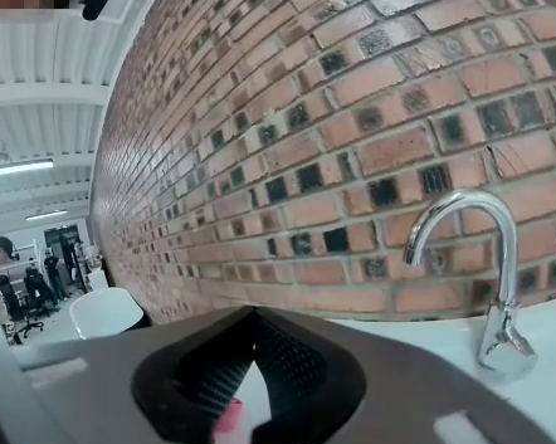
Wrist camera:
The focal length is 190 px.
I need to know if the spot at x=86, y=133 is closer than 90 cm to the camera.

No.

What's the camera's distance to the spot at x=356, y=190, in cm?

The distance from the camera to the spot at x=356, y=190 is 30.8 cm.

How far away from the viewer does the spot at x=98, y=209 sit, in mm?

Measured from the camera, the spot at x=98, y=209 is 2299 mm away.

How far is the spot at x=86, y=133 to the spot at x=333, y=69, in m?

The spot at x=86, y=133 and the spot at x=333, y=69 are 3.671 m apart.

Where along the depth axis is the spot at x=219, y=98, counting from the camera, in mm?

Looking through the camera, the spot at x=219, y=98 is about 427 mm away.

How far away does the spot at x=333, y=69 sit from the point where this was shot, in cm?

Along the camera's viewing axis, the spot at x=333, y=69 is 27.5 cm out.

